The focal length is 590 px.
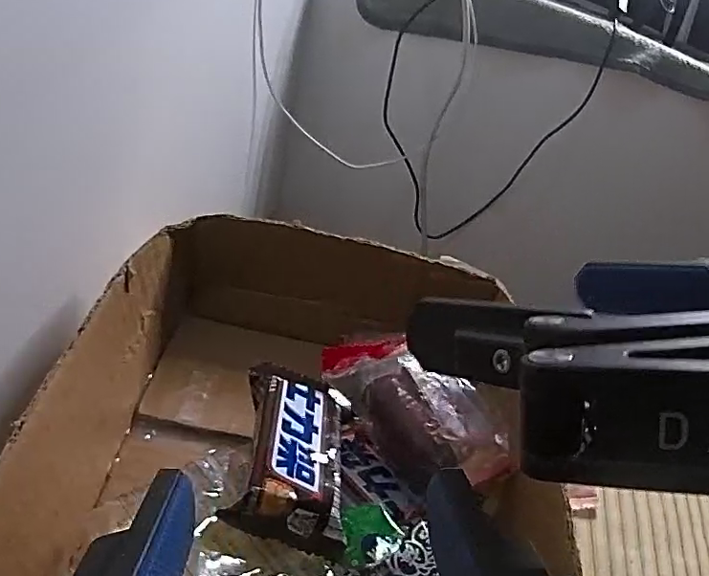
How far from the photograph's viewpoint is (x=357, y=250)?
11.22 inches

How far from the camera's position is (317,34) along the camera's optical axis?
0.591m

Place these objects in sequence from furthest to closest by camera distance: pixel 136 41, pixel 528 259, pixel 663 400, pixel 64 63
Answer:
pixel 528 259 > pixel 136 41 > pixel 64 63 > pixel 663 400

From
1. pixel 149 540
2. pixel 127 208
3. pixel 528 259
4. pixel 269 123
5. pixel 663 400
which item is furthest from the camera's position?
pixel 528 259

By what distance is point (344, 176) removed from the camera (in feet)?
2.196

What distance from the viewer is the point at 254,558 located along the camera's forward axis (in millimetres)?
155

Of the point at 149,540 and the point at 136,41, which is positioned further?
the point at 136,41

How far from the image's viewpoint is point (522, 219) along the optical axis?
665mm

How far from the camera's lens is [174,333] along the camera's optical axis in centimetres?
28.5

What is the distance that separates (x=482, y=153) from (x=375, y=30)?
0.178 metres

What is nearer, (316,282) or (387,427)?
(387,427)

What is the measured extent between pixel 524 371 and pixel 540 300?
66.6 centimetres

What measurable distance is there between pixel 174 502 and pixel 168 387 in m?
0.157

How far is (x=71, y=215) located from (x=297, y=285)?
0.117 meters

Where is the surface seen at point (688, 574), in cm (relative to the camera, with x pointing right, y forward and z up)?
(16.5, 22.7, -13.4)

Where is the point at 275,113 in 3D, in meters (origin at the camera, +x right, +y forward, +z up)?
(-0.076, 0.563, 0.174)

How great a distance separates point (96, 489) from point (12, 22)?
0.559 ft

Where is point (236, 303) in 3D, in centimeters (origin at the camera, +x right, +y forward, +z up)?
(-6.1, 30.0, -0.8)

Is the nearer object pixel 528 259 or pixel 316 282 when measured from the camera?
pixel 316 282

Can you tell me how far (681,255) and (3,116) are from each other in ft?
2.342

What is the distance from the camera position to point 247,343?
11.52 inches

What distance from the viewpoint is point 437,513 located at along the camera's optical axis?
9.7 centimetres

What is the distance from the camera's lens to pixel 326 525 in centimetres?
15.8
